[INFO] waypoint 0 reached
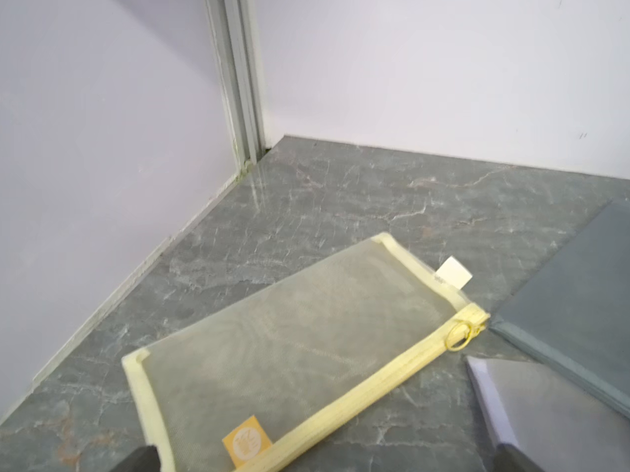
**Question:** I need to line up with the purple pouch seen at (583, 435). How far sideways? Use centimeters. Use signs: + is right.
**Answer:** 14.5

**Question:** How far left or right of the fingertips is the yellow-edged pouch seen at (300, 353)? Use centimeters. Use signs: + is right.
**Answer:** -1.0

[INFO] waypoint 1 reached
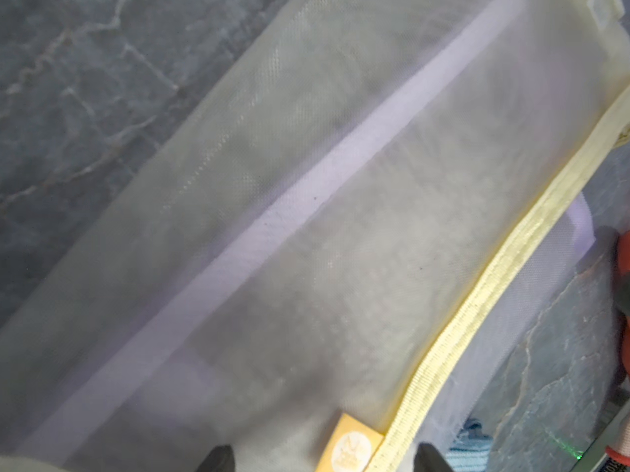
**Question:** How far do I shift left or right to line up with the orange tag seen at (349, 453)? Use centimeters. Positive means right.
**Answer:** 1.3

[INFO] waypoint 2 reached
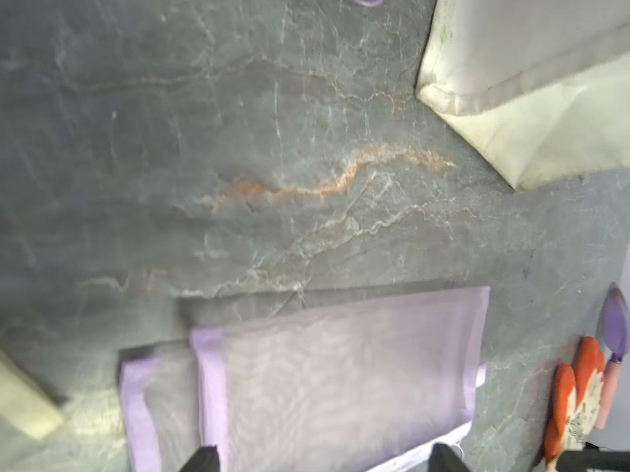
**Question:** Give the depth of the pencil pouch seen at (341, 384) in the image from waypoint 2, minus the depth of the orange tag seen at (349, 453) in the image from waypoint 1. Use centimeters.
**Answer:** 7.4

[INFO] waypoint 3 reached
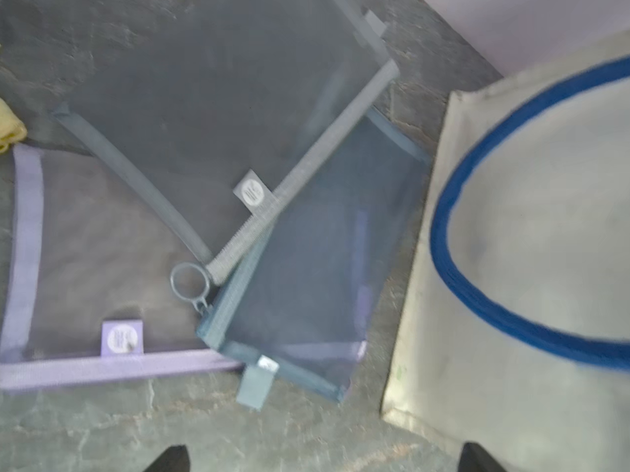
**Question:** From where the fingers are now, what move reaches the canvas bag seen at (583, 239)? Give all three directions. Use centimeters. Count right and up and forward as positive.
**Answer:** (14.7, 2.1, 11.0)

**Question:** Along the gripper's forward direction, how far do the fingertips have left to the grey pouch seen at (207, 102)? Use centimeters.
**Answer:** 18.5

